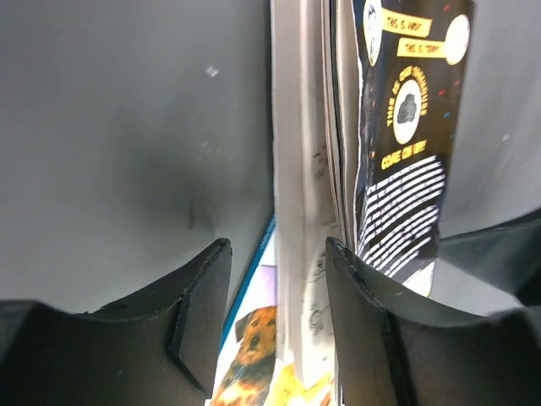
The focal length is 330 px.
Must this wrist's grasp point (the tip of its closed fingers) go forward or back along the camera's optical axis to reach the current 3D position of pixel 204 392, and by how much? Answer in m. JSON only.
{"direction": "back", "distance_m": 0.052}

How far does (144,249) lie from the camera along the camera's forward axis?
0.454 feet

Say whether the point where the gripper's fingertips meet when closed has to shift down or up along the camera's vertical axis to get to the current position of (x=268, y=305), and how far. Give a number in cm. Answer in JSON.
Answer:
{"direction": "down", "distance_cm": 3.8}

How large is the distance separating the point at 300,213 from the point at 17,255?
0.109 metres

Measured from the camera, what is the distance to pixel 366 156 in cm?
14.5

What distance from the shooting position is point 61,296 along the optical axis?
0.126 meters

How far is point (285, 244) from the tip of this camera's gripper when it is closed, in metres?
0.013

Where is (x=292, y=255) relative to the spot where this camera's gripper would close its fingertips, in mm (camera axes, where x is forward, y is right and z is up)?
(11, 8, -6)

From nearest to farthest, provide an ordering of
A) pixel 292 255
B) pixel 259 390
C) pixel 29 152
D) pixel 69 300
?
pixel 29 152 → pixel 69 300 → pixel 292 255 → pixel 259 390

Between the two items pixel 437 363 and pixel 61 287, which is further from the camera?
pixel 61 287

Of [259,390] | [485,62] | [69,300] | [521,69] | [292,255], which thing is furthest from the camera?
[521,69]

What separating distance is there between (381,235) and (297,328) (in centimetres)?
6.5

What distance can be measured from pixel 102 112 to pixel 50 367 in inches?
3.83

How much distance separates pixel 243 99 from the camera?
0.464 feet

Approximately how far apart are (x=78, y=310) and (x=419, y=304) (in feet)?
0.417

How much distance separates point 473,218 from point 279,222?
0.235 meters

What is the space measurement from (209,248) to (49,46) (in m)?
0.084

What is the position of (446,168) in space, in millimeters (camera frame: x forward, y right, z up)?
(204, 107, 22)

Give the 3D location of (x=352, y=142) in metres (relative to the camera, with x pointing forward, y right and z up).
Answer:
(0.137, 0.032, 0.025)

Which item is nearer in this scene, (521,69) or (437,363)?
(437,363)

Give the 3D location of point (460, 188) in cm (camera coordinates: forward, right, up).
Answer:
(27.3, 15.5, 1.3)

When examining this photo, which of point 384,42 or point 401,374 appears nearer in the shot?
point 401,374

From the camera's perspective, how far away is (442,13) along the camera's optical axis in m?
0.157

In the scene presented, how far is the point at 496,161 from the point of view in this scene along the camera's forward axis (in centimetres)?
29.6

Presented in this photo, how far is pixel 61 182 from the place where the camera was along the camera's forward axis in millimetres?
114

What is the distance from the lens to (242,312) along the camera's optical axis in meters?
0.176

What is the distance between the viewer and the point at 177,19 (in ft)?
0.387
